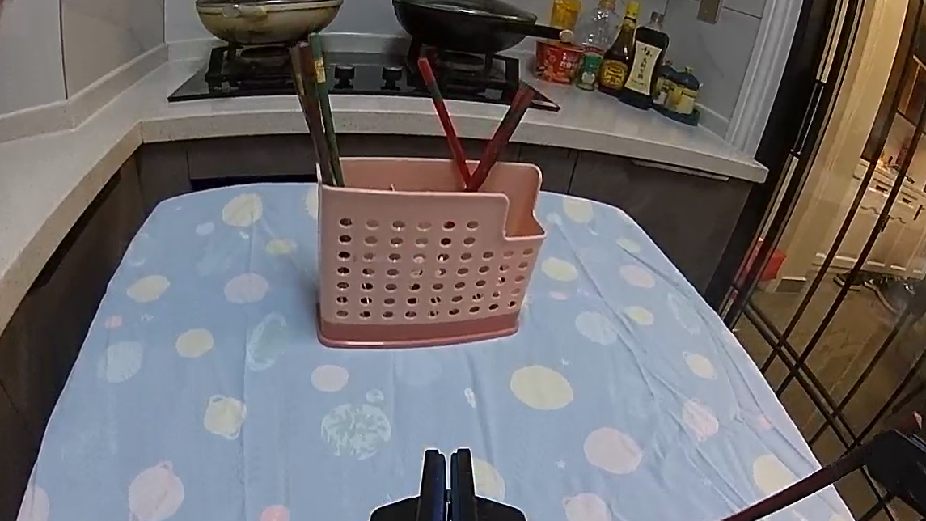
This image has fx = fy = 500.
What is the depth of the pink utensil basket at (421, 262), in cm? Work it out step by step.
Actual size ≈ 17.9 cm
Opposite edges: (319, 252), (539, 252)
Size in the image = 539 − 319 = 220 px
Distance from the camera = focal length × actual size ÷ size in the image = 500 × 17.9 ÷ 220 = 40.7 cm
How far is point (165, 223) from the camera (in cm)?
51.7
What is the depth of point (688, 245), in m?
1.104
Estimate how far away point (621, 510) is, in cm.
32.9
